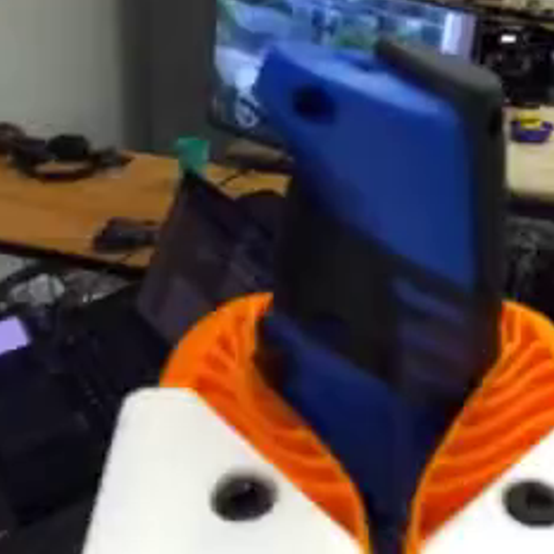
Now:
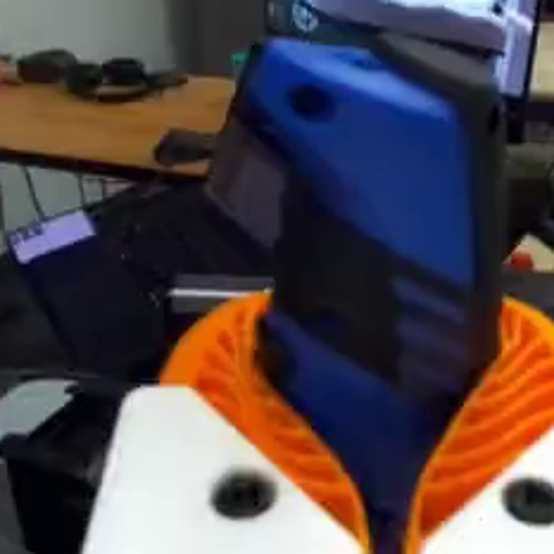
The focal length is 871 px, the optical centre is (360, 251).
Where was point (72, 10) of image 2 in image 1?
[24, 73]
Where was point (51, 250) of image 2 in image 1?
out of view
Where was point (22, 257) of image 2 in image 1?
out of view
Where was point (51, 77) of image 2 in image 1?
out of view
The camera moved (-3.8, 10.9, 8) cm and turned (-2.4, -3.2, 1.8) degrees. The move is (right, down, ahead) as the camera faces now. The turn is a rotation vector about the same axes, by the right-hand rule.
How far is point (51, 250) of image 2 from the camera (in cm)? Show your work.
Match in image 1: out of view, so can't triangulate
Estimated depth ~ 108.5 cm
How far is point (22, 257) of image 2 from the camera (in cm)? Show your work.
Match in image 1: out of view, so can't triangulate
Estimated depth ~ 107.0 cm
